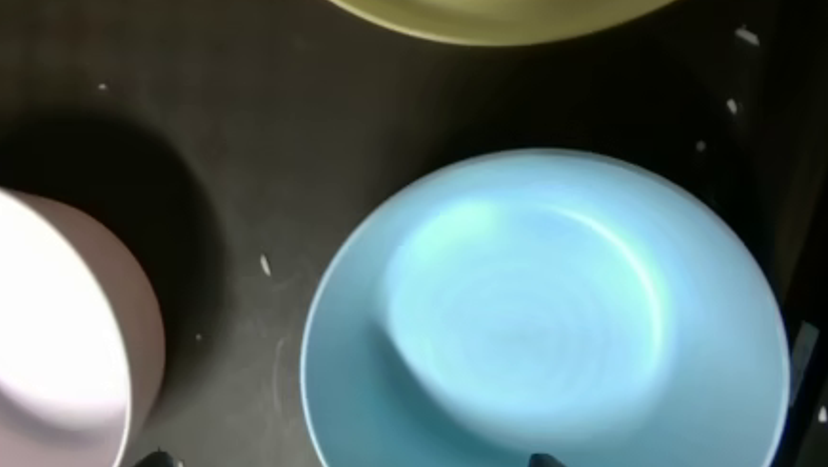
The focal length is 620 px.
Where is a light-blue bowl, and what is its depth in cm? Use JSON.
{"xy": [545, 313], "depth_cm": 19.5}
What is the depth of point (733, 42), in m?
0.173
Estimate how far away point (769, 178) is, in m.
0.177
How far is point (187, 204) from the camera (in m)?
0.214
